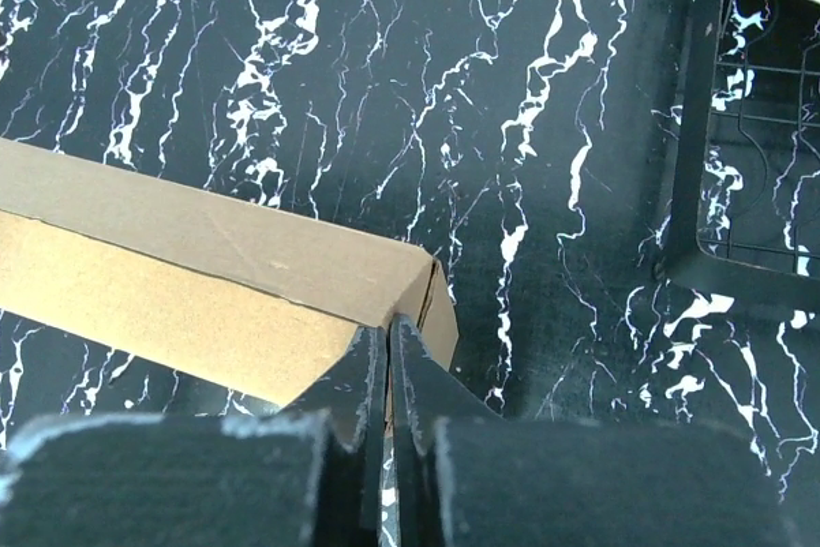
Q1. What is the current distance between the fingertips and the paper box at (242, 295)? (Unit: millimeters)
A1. 53

